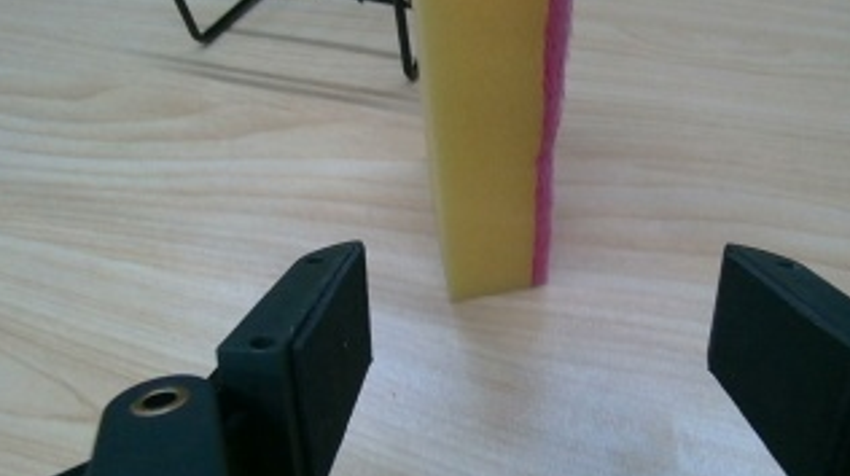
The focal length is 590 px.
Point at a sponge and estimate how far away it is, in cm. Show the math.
Pixel: (496, 103)
Edge pixels: (426, 121), (558, 121)
Span in pixels = 558 - 426 = 132 px
Physical span: about 2.9 cm
Depth = focal length * physical span / span in pixels = 590 * 2.9 / 132 = 13.0 cm
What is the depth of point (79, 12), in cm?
29.8
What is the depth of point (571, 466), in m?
0.147
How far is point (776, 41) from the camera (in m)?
0.265
